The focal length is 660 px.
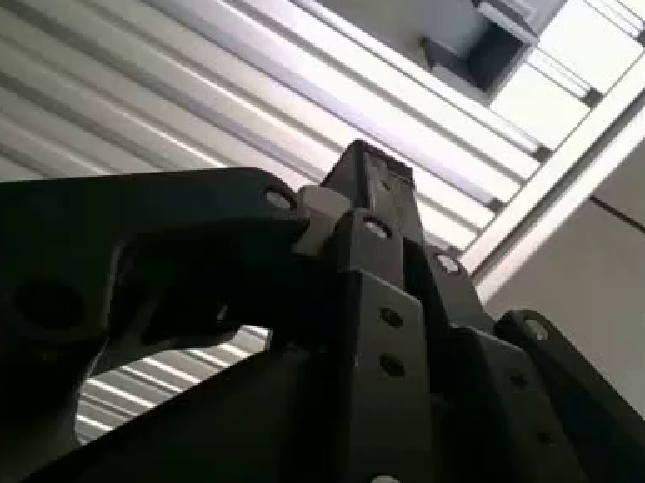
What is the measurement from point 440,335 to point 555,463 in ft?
0.095

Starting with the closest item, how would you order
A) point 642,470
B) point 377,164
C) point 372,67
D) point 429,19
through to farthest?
1. point 642,470
2. point 377,164
3. point 429,19
4. point 372,67

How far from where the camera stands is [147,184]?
0.319ft

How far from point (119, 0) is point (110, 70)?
0.037 metres

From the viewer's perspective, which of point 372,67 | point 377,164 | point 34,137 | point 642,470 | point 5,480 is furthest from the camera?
point 34,137

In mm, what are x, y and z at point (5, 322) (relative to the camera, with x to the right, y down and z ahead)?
(-31, 8, 67)

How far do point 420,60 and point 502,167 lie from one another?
83 millimetres

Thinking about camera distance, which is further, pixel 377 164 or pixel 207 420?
pixel 377 164

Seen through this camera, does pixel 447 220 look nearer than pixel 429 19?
No

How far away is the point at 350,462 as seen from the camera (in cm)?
6.6

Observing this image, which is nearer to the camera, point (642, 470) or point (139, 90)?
point (642, 470)

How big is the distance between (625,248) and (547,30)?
1.121 m

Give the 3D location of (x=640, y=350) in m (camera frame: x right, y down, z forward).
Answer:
(0.715, 0.245, 1.461)

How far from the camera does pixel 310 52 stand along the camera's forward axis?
1.079 feet

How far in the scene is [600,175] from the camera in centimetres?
36.3

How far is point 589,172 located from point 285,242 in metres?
0.302

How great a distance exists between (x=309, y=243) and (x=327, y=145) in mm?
256

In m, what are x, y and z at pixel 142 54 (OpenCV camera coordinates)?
(-0.090, -0.095, 0.330)

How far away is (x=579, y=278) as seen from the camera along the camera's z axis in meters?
1.364

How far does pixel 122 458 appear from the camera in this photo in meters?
0.065

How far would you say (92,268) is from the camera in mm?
78

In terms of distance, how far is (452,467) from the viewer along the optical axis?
85 mm

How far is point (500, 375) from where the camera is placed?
90 millimetres
